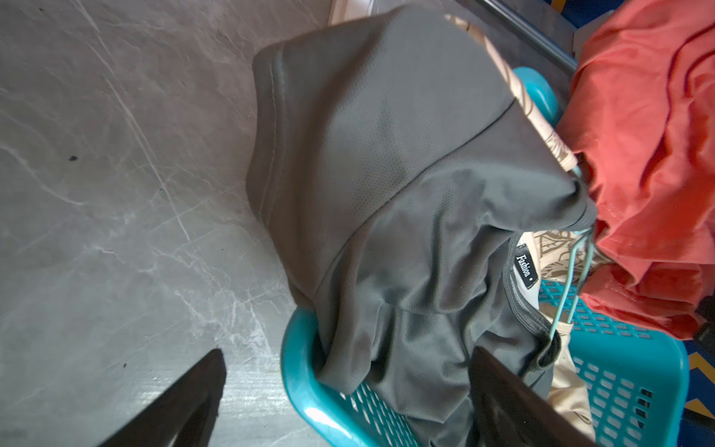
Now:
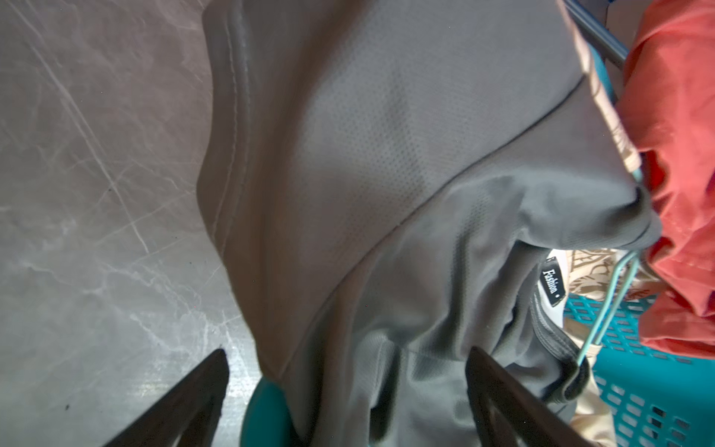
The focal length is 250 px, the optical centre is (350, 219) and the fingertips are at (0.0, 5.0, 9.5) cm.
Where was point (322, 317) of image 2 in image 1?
[338, 260]
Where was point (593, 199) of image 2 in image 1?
[542, 191]
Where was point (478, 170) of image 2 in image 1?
[442, 163]
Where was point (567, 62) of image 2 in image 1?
[500, 89]
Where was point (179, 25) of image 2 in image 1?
[215, 59]
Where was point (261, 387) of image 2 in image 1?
[297, 314]
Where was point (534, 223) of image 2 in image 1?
[496, 209]
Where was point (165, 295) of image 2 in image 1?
[202, 275]
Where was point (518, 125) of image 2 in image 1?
[468, 133]
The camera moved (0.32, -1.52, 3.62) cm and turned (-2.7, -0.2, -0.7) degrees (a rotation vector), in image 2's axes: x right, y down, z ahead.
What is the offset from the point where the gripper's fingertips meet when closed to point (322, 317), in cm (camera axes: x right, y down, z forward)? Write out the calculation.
Match in image 1: (338, 260)
Lens distortion: small
Corrected for the turn = (338, 260) rotated by (2.7, 0.2, 0.7) degrees = (339, 248)
Shift in y = 248 - 317 = -69 px
Pixels from centre = 248 - 219 = 29 px
Depth = (focal length * move down - pixels from centre * move ahead) / shift = (250 * (-1.52) - 29 * 3.62) / (-69) = (-380 - 104.98) / (-69) = -484.98 / (-69) = 7.0 cm
Right of the camera ≈ -0.8 cm
Down from the camera ≈ 2.6 cm
From the fingertips = (right, down, depth) - fingertips = (-0.8, 2.6, 7.0) - (0.0, 5.0, 9.5) = (-0.8, -2.4, -2.5) cm
Is that point where the fingertips would close? no
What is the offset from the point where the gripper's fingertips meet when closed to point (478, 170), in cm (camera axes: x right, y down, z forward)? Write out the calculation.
Match in image 1: (442, 163)
Lens distortion: small
Corrected for the turn = (442, 163) rotated by (2.7, 0.2, 0.7) degrees = (445, 152)
Shift in x = 445 - 478 = -33 px
Pixels from centre = 445 - 350 = 95 px
Depth = (focal length * move right - pixels from centre * move ahead) / shift = (250 * 0.32 - 95 * 3.62) / (-33) = (80 - 343.9) / (-33) = -263.9 / (-33) = 8.0 cm
Right of the camera = (x - centre x) * depth / focal length = (478 - 350) * 8.0 / 250 = 4.1 cm
Down from the camera = (y - centre y) * depth / focal length = (170 - 219) * 8.0 / 250 = -1.6 cm
From the fingertips = (right, down, depth) - fingertips = (4.1, -1.6, 8.0) - (0.0, 5.0, 9.5) = (4.1, -6.6, -1.5) cm
Is that point where the fingertips would close? no
